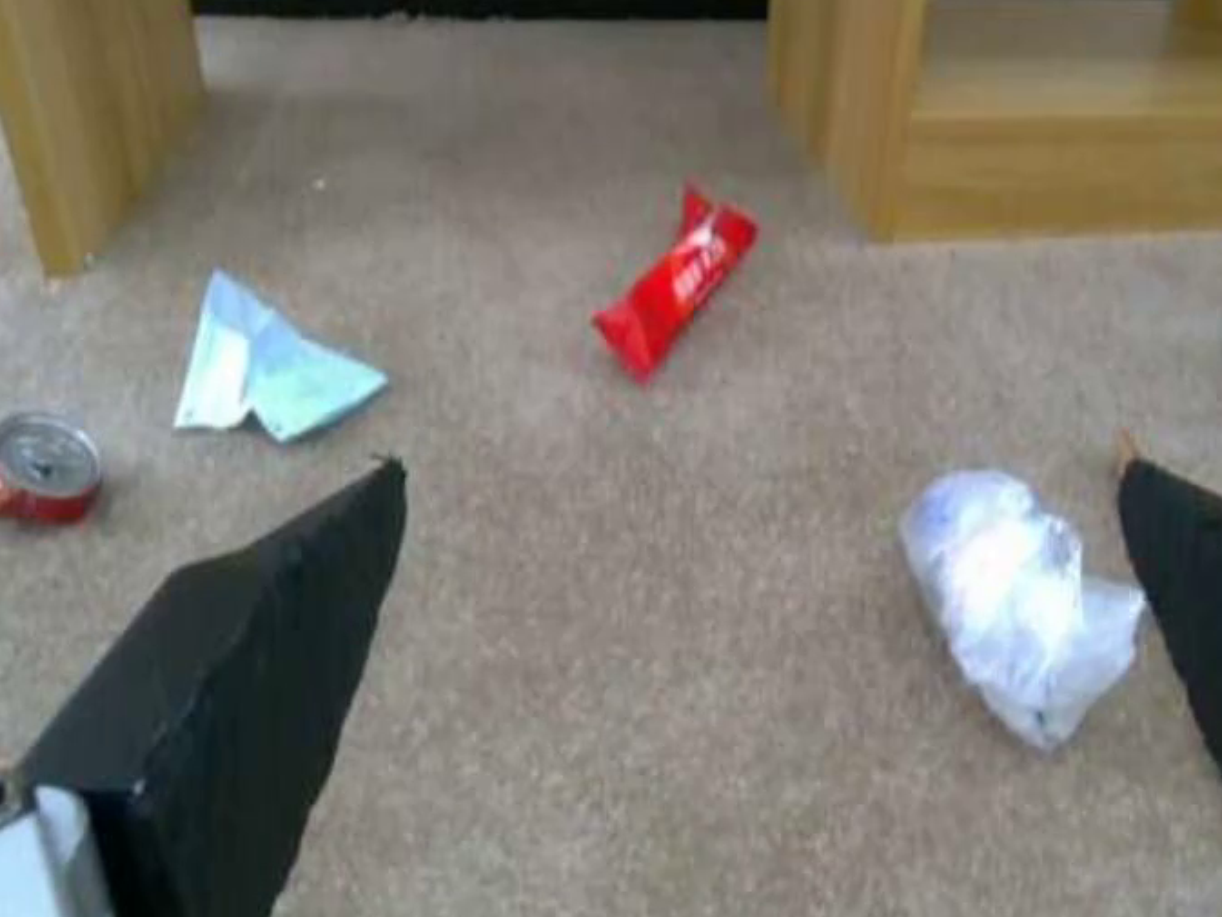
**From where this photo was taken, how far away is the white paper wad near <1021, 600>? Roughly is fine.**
41 cm

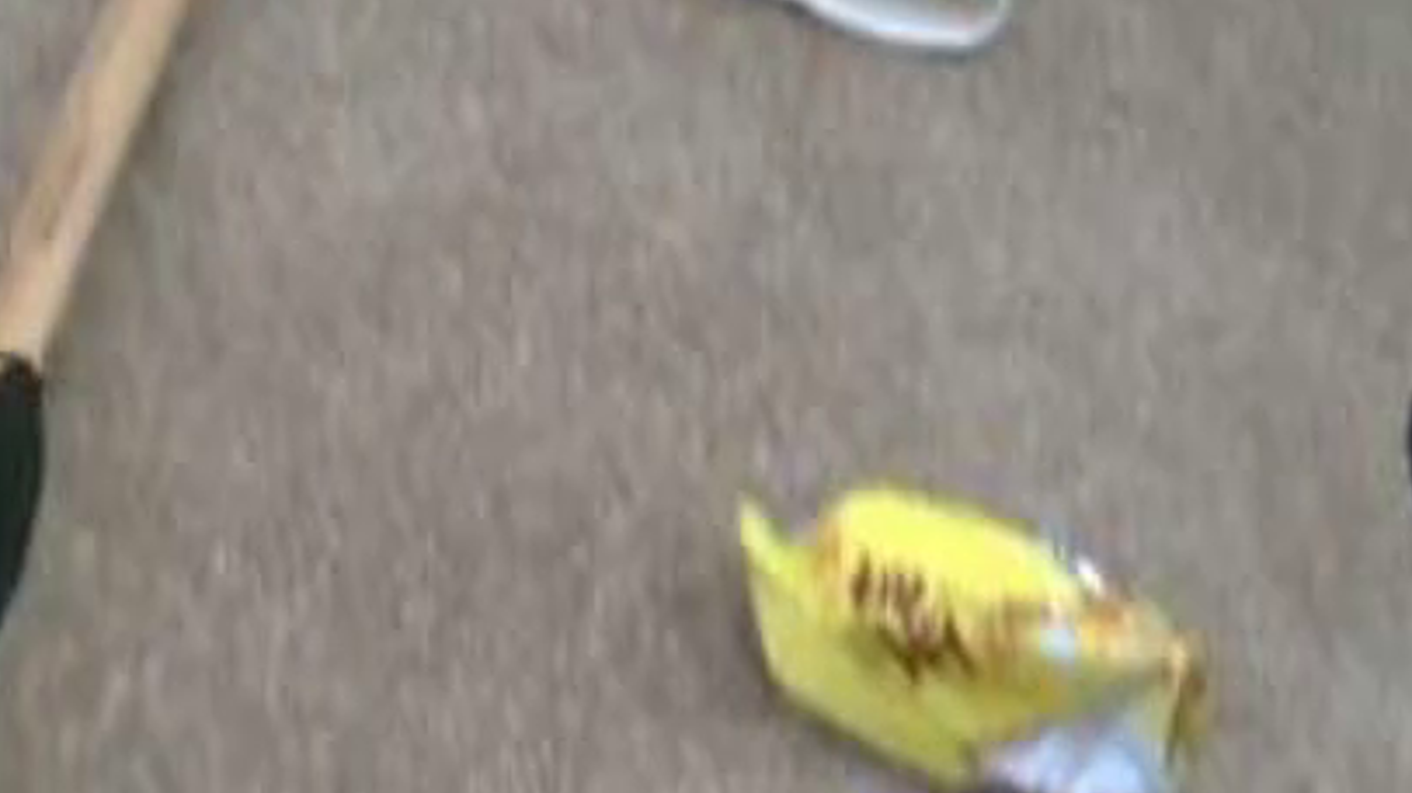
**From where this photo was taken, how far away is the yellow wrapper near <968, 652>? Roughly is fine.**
35 cm

